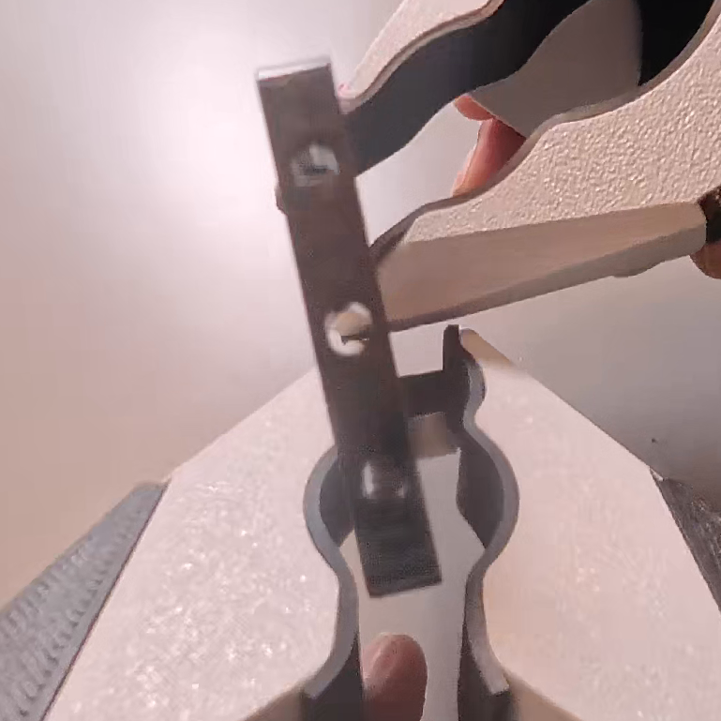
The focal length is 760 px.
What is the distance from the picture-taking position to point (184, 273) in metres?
0.240

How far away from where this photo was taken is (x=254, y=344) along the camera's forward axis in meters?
0.220

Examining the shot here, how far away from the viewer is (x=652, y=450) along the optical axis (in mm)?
185

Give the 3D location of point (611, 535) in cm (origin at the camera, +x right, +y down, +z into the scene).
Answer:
(2.9, 2.1, 8.4)

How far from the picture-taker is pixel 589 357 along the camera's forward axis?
0.663 feet

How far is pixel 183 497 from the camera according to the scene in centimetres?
9.3

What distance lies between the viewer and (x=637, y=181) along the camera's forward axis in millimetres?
108

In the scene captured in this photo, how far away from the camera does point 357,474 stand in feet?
0.264

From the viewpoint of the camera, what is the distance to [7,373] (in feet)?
0.746

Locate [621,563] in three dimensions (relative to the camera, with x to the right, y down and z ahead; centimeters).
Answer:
(2.9, 2.3, 8.1)

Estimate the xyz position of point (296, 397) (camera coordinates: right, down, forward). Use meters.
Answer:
(-0.009, 0.006, 0.112)

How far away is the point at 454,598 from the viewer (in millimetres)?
172
